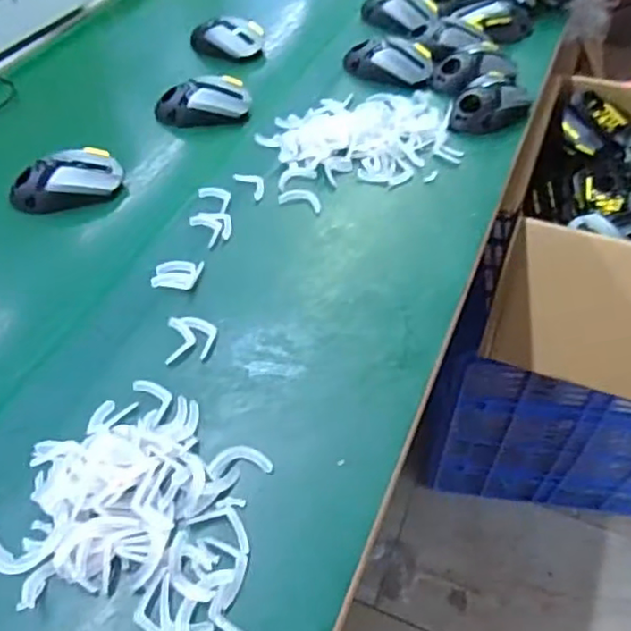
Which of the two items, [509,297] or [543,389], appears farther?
[543,389]

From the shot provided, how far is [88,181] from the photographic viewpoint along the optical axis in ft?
2.139

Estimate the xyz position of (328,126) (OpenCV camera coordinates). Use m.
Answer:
(0.015, -0.218, 0.711)

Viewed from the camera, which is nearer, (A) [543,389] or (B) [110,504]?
(B) [110,504]

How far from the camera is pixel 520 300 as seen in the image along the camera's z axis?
2.431 ft

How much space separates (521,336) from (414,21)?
0.480 metres

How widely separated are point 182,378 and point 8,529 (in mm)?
159

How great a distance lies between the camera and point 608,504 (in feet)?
3.509

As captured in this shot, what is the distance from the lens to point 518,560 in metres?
1.080

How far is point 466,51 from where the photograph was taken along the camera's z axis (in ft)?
2.582

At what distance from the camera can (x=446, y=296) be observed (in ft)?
1.818

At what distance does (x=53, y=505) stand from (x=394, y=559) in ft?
2.571

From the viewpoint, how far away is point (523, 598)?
1.034 m

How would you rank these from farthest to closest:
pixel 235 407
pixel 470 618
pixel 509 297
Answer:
1. pixel 470 618
2. pixel 509 297
3. pixel 235 407

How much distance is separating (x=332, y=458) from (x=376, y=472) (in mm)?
34

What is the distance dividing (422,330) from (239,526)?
222 millimetres

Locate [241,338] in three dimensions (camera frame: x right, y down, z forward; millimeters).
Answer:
(-63, 19, 530)

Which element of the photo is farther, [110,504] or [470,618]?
[470,618]

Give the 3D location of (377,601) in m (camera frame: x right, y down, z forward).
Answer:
(0.102, 0.470, 1.026)

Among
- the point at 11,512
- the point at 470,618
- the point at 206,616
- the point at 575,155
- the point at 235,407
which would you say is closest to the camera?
the point at 206,616

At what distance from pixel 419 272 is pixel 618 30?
7.632ft

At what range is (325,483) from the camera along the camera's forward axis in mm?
447

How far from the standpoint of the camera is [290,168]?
2.216 ft
